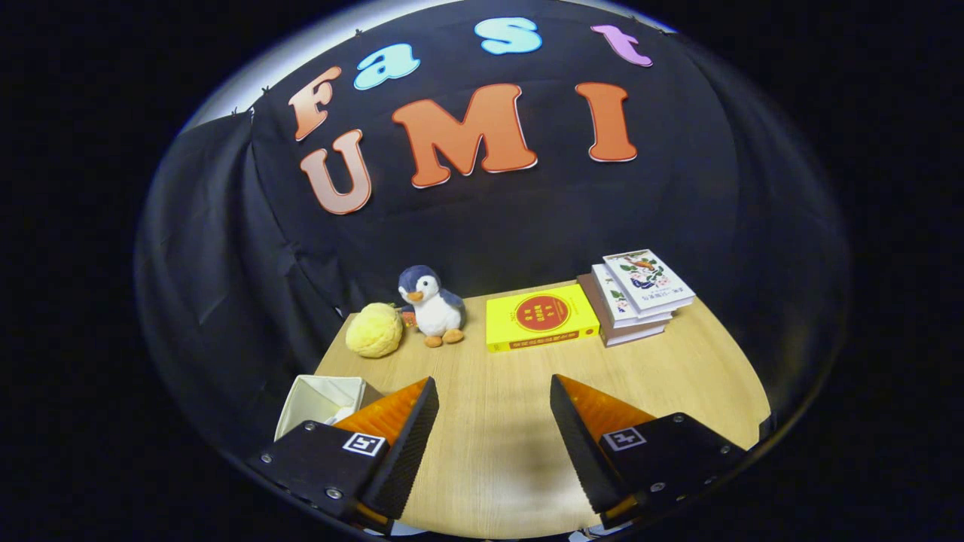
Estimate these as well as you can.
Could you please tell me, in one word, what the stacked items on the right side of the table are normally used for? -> Reading
How long is the yellow book at pixel 541,320 in centimeters? Round it. -> 26
Could you estimate how far the yellow fluffy ball at pixel 374,330 is from the camera in centimeters? Round it. -> 56
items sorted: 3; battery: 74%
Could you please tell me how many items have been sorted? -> 3 items have been sorted.
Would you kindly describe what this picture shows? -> A two-jawed gripper reaches over a wooden table holding a plush penguin, a fluffy yellow ball, some books and a white container, with colourful letters on a black cloth behind.
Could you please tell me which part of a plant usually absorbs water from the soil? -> The roots
